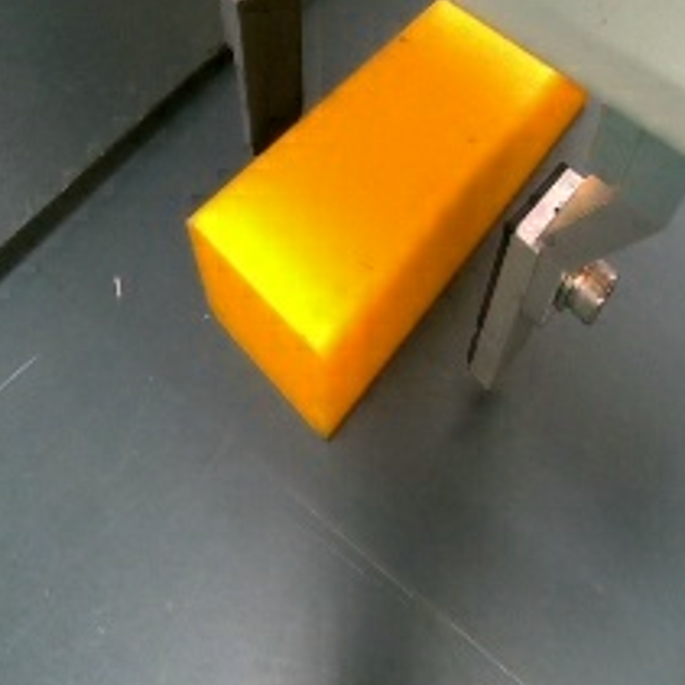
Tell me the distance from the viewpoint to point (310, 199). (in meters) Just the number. 0.131
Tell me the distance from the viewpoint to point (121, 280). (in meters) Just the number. 0.163
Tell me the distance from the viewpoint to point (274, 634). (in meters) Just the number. 0.116
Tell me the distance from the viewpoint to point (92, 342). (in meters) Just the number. 0.152
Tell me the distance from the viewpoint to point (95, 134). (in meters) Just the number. 0.175
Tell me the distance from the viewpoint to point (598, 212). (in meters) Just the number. 0.093
